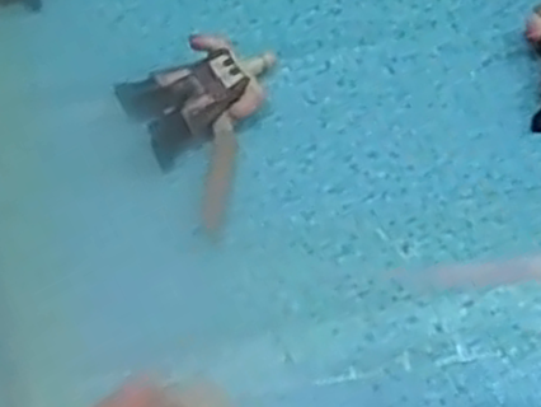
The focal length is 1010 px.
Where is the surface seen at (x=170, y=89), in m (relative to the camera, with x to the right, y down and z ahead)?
(-0.038, -0.043, 0.381)

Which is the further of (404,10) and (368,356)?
(404,10)

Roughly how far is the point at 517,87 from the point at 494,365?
115mm

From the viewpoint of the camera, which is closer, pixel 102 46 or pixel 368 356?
pixel 368 356

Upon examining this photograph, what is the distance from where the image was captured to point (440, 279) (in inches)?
14.59

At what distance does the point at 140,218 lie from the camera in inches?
14.73

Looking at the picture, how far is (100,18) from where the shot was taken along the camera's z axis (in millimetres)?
410

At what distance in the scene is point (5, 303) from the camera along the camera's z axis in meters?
0.360

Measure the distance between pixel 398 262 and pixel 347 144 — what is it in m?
0.052

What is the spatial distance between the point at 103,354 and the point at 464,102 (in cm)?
17.2

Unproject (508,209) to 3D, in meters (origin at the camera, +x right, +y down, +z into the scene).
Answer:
(0.090, 0.002, 0.385)

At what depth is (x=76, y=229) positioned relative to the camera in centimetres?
37.2

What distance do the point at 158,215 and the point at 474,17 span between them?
159mm

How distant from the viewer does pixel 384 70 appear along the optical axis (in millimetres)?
407

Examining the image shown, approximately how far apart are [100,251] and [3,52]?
0.095 m

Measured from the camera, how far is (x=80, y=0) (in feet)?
1.353

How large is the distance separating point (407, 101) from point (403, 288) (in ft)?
0.260

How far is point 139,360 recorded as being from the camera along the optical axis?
355mm

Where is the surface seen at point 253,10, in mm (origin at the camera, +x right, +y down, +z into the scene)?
(-7, -80, 414)

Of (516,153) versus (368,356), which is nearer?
(368,356)

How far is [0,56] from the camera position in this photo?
0.400 metres
